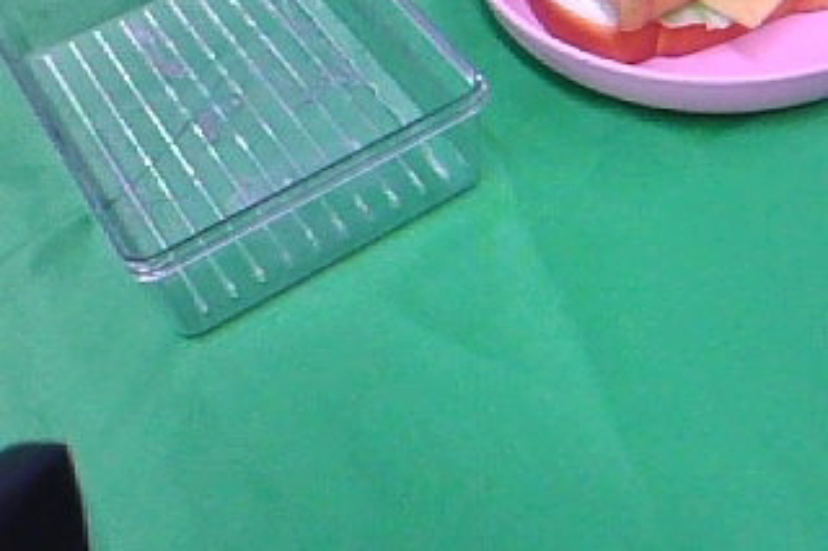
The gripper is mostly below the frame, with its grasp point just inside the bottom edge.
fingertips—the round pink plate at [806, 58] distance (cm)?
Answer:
39.9
